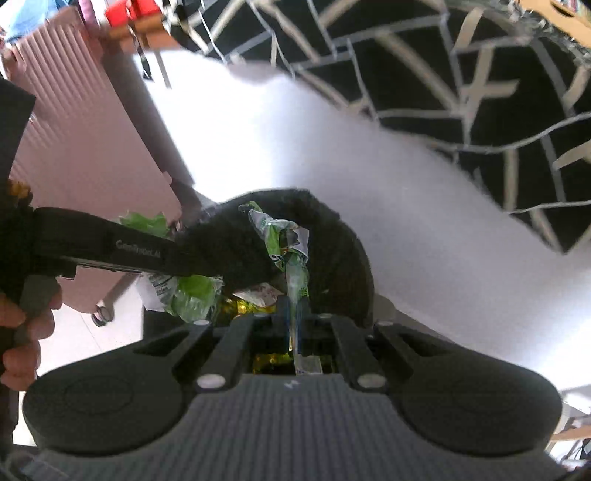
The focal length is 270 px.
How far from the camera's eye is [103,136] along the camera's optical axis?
1.601ft

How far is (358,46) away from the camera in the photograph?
0.18 metres

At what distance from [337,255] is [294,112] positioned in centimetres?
19.8

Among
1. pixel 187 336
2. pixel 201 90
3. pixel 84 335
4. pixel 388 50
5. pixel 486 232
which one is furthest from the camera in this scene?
pixel 84 335

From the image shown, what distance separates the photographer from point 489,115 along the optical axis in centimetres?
15.3

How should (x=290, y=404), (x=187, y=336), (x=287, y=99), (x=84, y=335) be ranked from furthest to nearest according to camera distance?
(x=84, y=335) > (x=287, y=99) > (x=187, y=336) > (x=290, y=404)

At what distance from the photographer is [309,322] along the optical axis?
0.320ft

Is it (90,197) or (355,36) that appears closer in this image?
(355,36)

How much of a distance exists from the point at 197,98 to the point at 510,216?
20.93 inches

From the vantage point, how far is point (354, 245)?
1.104ft

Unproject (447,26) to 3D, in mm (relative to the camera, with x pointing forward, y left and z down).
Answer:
(125, -106, -144)

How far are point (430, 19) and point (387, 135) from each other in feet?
0.50

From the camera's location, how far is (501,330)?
0.35m

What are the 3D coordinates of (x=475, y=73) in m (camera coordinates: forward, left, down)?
(0.137, -0.129, -0.115)

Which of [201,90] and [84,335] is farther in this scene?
[84,335]

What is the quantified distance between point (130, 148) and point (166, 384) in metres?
0.68

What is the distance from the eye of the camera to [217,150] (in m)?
0.57

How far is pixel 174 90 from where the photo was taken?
48.2cm

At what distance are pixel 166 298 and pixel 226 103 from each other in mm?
346

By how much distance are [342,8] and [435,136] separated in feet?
0.44

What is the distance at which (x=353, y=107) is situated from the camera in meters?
0.23

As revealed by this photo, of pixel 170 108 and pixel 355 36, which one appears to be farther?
pixel 170 108

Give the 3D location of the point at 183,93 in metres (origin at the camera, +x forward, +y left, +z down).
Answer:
(0.471, 0.223, -0.290)
